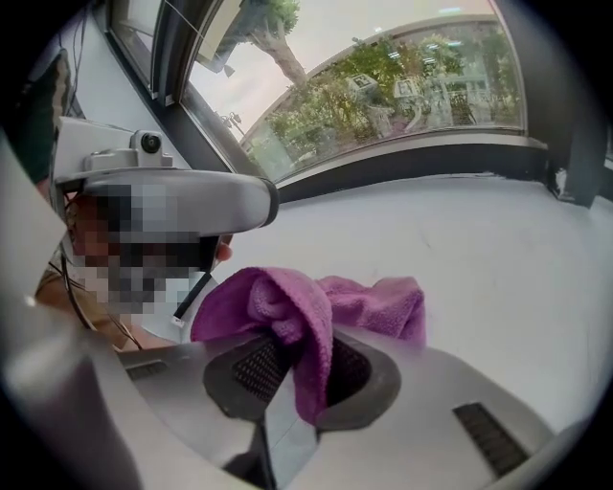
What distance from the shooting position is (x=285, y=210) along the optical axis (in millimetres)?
395

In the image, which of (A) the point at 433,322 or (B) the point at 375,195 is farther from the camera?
(B) the point at 375,195

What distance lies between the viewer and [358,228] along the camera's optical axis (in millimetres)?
192

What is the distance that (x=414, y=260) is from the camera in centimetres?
12.0

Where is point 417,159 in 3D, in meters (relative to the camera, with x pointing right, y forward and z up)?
(0.167, 0.165, 0.136)

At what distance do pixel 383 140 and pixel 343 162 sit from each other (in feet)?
0.33

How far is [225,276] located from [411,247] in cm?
36.7

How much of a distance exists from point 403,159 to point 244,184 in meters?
0.24

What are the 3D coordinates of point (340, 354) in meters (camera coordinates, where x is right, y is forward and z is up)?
(0.019, 0.070, -0.059)

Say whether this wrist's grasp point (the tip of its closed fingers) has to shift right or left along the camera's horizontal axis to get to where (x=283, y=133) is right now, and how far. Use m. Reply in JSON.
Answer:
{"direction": "left", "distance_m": 0.057}

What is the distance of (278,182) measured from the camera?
1.582 feet

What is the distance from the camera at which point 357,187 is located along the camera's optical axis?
0.867 ft

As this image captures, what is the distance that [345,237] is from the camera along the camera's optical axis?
0.638 feet

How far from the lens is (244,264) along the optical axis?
308mm

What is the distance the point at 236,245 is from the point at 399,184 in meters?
0.45

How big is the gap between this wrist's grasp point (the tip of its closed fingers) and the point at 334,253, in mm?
104

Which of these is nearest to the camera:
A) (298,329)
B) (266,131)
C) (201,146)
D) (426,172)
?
(298,329)

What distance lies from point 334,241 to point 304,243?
57 millimetres

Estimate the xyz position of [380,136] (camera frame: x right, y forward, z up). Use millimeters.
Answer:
(152, 230, 231)

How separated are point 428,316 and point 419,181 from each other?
0.666 ft

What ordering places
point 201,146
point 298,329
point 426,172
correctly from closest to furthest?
point 298,329 → point 426,172 → point 201,146

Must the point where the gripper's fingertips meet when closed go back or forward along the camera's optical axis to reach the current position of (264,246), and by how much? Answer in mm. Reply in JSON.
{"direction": "forward", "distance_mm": 207}

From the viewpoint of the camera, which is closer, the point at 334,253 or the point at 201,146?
the point at 334,253

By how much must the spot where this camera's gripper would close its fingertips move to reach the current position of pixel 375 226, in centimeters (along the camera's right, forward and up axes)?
(9.8, 7.0, 8.3)

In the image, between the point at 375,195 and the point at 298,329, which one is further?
the point at 375,195

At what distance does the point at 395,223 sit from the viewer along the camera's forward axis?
16.2 cm

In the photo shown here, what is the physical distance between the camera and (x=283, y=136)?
14.22 inches
